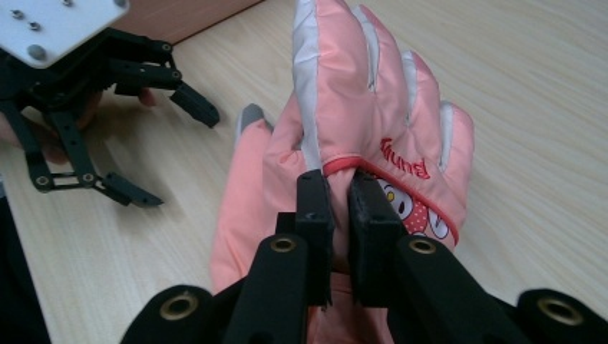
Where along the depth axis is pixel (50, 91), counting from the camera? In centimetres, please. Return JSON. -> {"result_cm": 18.7}
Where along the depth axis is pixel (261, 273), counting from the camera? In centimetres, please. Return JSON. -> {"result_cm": 6.0}
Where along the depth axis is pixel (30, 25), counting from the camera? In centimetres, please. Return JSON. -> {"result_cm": 15.3}
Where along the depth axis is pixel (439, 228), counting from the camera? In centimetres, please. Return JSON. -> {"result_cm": 12.1}
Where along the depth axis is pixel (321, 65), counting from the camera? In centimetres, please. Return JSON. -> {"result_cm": 10.0}
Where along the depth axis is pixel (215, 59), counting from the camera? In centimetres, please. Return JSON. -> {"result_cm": 31.2}
